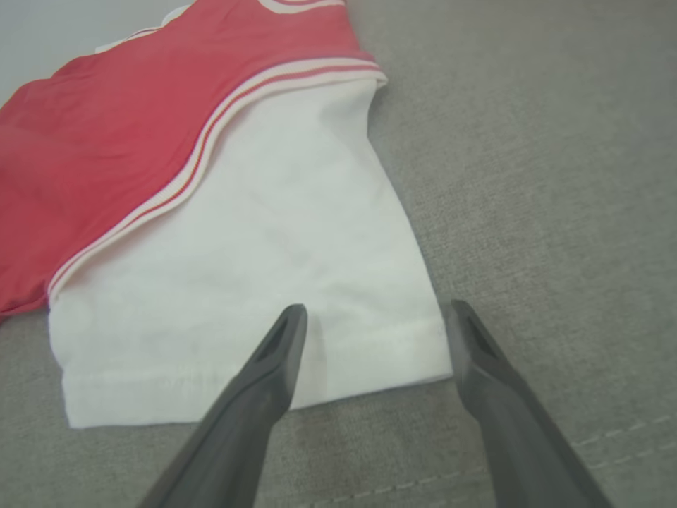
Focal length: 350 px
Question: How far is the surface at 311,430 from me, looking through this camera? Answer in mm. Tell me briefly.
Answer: Looks like 105 millimetres.

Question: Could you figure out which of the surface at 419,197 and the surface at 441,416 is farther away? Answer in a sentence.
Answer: I'd go with the surface at 419,197.

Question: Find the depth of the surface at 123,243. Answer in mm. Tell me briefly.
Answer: Roughly 150 millimetres.

